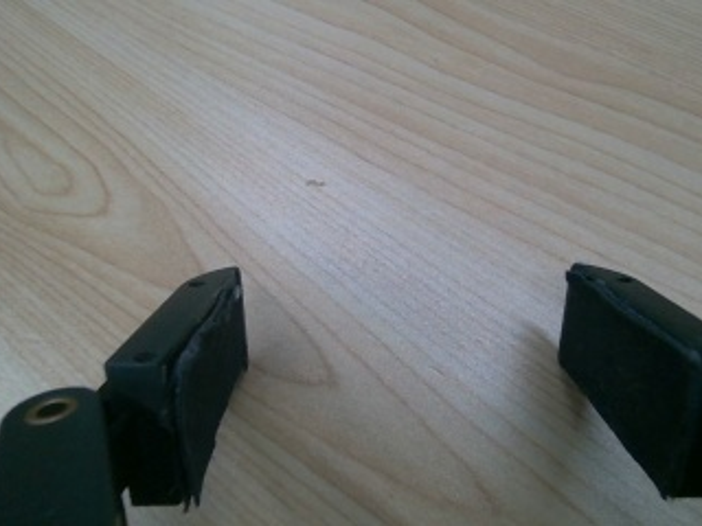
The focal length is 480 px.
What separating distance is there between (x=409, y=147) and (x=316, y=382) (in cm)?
7.2

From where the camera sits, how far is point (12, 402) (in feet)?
0.343

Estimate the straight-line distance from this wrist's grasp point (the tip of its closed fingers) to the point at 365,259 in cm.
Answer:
1.3

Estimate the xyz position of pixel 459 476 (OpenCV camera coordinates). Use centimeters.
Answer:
(2.2, 4.3, 9.5)

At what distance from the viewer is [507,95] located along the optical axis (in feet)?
0.482

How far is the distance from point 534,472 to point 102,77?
0.166m

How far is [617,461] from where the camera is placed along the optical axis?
0.312 ft

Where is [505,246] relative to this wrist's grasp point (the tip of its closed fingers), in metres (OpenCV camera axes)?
(0.027, -0.011, 0.008)

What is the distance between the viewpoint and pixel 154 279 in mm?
118

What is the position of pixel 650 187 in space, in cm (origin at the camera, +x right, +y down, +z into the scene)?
(8.3, -2.1, 12.8)

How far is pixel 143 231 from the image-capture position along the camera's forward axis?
0.125 m

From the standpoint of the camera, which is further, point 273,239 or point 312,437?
point 273,239

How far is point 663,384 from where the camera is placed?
0.205 feet

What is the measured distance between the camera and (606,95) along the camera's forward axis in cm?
14.6

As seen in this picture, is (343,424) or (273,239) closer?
(343,424)

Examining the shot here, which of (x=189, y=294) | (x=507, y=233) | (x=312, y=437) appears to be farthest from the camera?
(x=507, y=233)

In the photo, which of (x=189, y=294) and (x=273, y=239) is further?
(x=273, y=239)

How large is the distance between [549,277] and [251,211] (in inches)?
3.07

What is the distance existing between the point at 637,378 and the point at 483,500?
0.137 ft

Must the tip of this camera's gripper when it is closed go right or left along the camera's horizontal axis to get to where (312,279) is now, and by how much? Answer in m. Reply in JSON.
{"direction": "left", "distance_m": 0.022}

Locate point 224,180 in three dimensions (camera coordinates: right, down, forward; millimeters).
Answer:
(-35, -23, 133)

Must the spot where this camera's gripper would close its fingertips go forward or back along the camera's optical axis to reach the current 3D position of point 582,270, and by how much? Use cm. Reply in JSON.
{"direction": "back", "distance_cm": 2.9}

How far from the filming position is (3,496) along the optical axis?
48mm

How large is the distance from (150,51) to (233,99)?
0.129 feet

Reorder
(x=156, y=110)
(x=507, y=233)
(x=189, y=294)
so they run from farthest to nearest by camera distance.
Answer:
(x=156, y=110)
(x=507, y=233)
(x=189, y=294)

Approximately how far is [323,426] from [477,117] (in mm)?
99

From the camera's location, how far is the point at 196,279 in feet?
0.281
